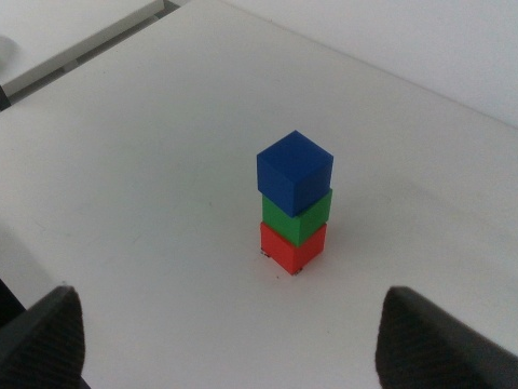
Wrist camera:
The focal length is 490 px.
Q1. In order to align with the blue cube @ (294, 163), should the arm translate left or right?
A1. right

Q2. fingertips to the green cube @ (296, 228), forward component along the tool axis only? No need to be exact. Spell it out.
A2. thirty-three centimetres

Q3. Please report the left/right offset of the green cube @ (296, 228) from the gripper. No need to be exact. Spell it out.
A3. right: eight centimetres

